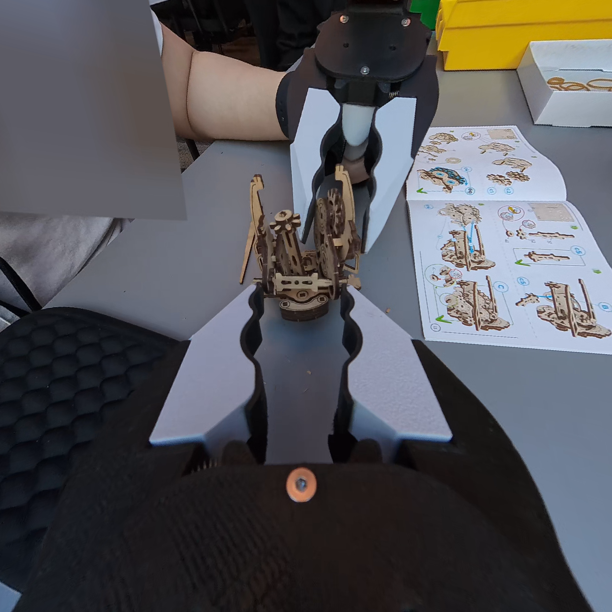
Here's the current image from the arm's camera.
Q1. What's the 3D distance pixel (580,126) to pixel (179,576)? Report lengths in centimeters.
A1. 49.8 centimetres.

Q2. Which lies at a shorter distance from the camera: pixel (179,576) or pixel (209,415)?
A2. Pixel (179,576).

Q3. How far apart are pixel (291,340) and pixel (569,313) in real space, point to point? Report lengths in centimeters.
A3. 19.3 centimetres.

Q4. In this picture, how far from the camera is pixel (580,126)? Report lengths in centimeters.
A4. 30.1 centimetres.

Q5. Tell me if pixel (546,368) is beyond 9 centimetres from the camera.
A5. Yep.

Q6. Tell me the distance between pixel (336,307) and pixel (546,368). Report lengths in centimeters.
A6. 13.5 centimetres.

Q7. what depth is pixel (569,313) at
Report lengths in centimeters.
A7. 17.6 centimetres.

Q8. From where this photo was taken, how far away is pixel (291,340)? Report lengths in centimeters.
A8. 18.3 centimetres.

